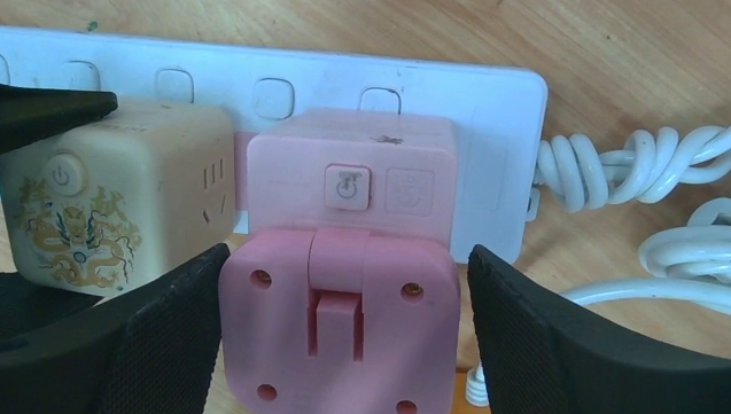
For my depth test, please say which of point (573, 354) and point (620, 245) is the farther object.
point (620, 245)
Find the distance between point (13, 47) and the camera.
20.2 cm
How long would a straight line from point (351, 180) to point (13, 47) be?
17.0 cm
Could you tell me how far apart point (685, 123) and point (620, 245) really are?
5.8 cm
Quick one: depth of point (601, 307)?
22.7 cm
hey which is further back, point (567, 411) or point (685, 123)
point (685, 123)
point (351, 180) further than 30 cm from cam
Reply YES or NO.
NO
